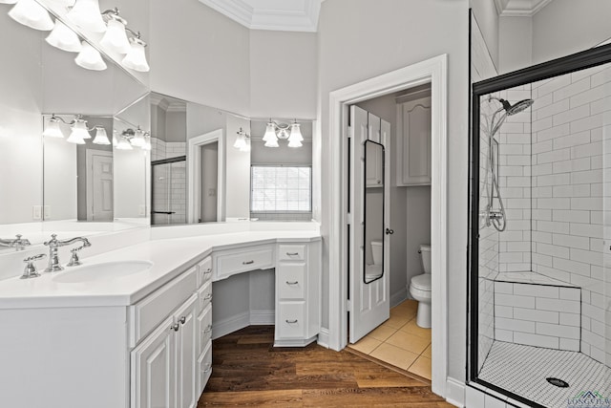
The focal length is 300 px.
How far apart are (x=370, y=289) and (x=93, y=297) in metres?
2.15

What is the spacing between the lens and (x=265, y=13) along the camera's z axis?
2.85 meters

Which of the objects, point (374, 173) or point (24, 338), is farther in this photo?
point (374, 173)

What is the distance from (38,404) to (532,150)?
334cm

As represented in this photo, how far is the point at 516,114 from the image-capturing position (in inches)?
95.0

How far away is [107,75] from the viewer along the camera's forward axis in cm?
180

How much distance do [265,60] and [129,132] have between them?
1508mm

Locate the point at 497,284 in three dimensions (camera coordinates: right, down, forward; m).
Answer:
(1.49, 0.62, 2.34)

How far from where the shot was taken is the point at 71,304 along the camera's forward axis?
1022 millimetres

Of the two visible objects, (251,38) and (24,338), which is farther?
(251,38)

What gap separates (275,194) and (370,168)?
0.93 m

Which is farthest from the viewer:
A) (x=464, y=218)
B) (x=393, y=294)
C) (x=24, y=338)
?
(x=393, y=294)

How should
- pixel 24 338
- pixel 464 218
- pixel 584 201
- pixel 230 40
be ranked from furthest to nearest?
pixel 230 40 → pixel 584 201 → pixel 464 218 → pixel 24 338

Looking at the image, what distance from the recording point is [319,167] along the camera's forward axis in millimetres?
2904

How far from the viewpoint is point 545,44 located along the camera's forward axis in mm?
2098

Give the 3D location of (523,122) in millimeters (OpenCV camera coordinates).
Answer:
(1823, -678, 2527)

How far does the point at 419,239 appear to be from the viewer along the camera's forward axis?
365 centimetres

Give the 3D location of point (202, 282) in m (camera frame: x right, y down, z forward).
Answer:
(-0.61, 0.47, 1.81)

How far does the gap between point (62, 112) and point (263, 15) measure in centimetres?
207

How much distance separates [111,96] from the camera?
5.98 feet

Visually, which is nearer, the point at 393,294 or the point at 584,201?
the point at 584,201

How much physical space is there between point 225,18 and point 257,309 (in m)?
2.72

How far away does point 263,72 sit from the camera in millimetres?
2934
